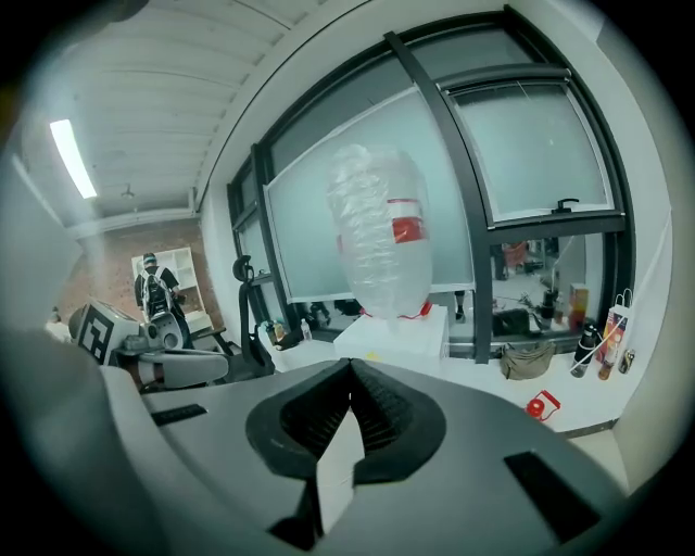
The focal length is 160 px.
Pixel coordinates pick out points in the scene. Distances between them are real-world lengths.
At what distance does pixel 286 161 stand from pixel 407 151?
3.971 ft

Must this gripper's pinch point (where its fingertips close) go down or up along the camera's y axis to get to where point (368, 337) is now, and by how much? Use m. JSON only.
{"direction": "down", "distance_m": 0.106}

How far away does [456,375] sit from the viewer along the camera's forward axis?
70.5cm

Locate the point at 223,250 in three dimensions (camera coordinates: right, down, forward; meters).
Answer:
(-1.768, -0.388, 1.906)

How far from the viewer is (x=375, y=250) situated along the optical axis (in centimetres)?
36.8

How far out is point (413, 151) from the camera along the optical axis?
0.749 meters

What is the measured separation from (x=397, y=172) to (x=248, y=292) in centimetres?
95.9

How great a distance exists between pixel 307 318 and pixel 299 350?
35.7 centimetres

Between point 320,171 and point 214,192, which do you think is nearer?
point 320,171

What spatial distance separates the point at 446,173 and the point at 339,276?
3.152 ft

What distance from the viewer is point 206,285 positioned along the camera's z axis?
2.418 metres

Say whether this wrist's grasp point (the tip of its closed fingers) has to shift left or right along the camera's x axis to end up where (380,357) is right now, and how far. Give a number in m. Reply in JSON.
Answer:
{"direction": "right", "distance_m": 0.080}

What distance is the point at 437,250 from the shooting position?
0.822m

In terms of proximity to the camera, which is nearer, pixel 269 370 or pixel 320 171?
pixel 269 370

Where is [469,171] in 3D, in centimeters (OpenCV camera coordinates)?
(54.5, -49.5, 57.5)

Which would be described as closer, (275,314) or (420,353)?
(420,353)

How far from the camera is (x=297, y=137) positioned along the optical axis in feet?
3.994

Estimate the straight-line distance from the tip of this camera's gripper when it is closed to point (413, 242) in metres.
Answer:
0.324

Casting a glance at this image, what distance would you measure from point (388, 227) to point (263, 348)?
1.150 meters

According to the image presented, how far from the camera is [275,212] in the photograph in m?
1.513

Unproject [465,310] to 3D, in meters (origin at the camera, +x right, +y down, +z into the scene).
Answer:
(0.675, 0.188, 0.846)

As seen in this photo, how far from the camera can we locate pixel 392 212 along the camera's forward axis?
34.3cm

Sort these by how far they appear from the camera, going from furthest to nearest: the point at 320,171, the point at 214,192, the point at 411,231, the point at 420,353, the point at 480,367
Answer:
the point at 214,192 > the point at 320,171 > the point at 480,367 > the point at 411,231 > the point at 420,353

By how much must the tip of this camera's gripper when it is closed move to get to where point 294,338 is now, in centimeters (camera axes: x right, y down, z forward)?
(-54.2, 53.2, 138.7)

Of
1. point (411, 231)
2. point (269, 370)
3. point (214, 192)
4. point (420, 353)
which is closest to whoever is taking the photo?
point (420, 353)

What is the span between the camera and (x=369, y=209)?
0.348 m

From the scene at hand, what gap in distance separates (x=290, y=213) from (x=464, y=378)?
1.742 m
